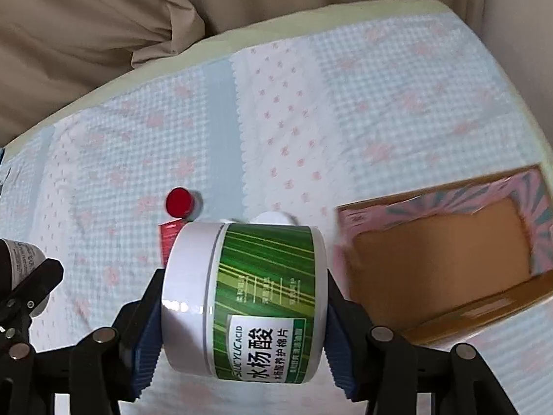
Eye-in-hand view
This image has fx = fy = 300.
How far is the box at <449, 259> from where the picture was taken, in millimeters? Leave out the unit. 338
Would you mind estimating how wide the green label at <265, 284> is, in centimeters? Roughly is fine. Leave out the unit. 3
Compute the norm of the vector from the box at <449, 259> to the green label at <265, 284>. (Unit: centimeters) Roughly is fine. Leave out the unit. 38
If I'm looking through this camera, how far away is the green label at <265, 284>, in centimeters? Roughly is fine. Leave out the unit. 9
